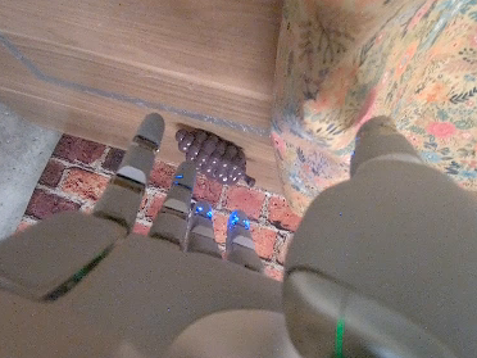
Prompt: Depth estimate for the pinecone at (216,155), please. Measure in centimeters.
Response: The camera is 42.1 cm from the pinecone at (216,155).

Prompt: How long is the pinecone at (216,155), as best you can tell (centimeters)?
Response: My estimate is 11.5 cm.

